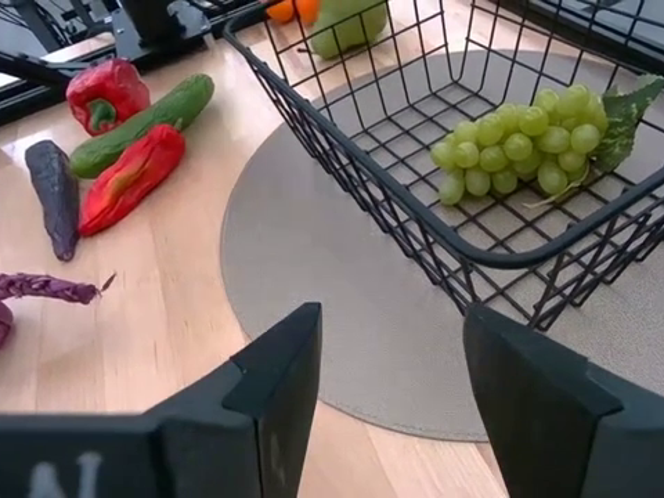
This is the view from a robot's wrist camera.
- From the camera, how far is the surface at [42, 259] in centimeters?
- around 38.6 cm
- Where along the depth axis is the surface at [519, 469], counting from the camera in centimeters?
- around 7.6 cm
- How far from the surface at [394, 287] is the surface at [453, 414] in centimeters?
- around 8.6 cm
